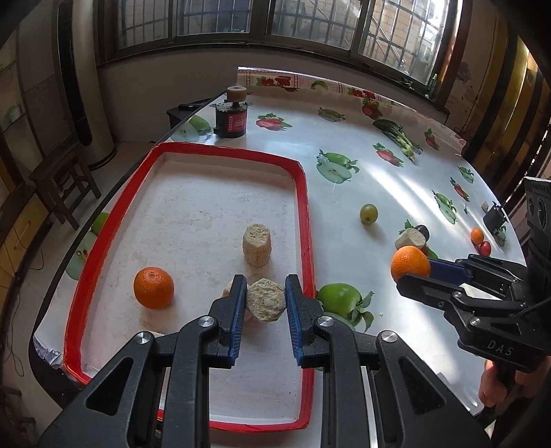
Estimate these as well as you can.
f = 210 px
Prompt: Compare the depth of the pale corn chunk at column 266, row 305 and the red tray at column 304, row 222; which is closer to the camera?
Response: That would be the pale corn chunk.

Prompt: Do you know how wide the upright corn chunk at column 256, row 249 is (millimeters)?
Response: I'd estimate 26 millimeters.

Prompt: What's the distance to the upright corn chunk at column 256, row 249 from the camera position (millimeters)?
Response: Maybe 184 millimeters.

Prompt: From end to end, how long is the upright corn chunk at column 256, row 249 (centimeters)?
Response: 4.3 centimeters end to end.

